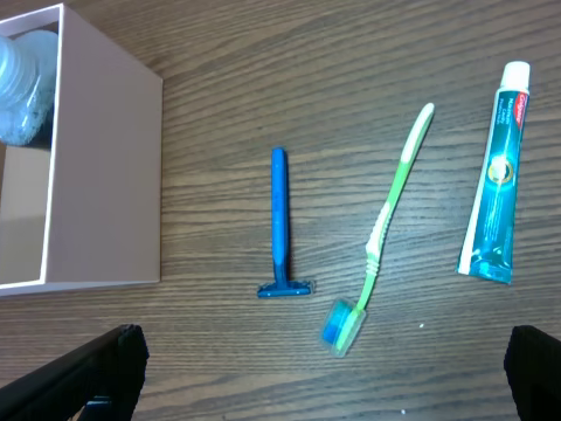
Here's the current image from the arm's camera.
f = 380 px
In an image editor, if I drag the bottle at (2,68) horizontally until it overlaps the gripper, which direction, right or left, do I drag?
(A) left
(B) right
B
If a robot that mixes up left and right were told to grab the one on the right in this view, which of the bottle at (2,68) or the teal toothpaste tube would it grab?
(A) the bottle
(B) the teal toothpaste tube
A
If every pixel's x were replaced by width minus x, which side would the teal toothpaste tube land on, right or left?
(A) right
(B) left
B
Pulling a blind down over this picture from the top, which disappears first: the teal toothpaste tube or the bottle at (2,68)?
(A) the bottle
(B) the teal toothpaste tube
A
